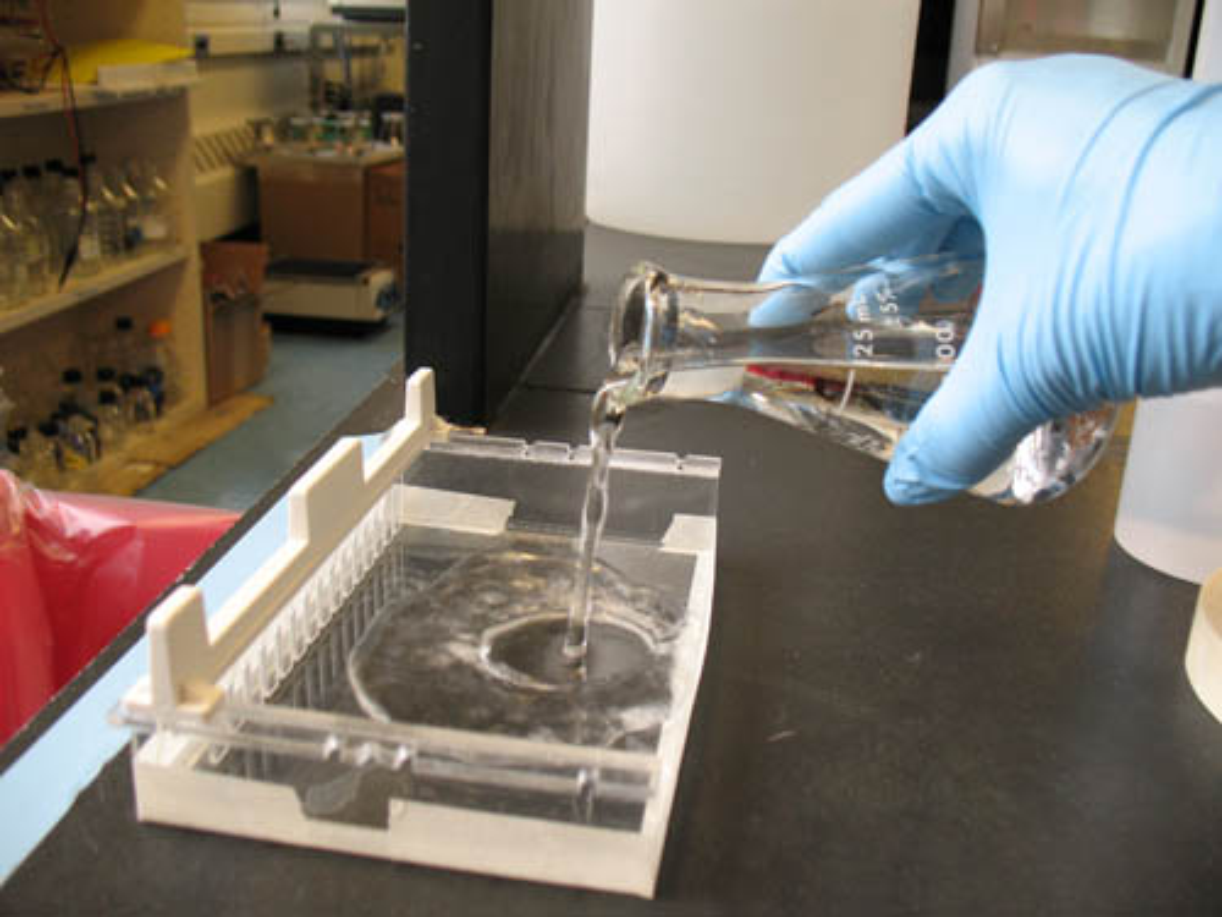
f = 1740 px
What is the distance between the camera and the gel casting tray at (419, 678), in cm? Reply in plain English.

In this image, the depth of the gel casting tray at (419, 678) is roughly 39.1 cm.

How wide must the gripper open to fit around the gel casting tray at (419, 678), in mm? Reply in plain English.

Width-wise, the gel casting tray at (419, 678) comes in at 130 mm.

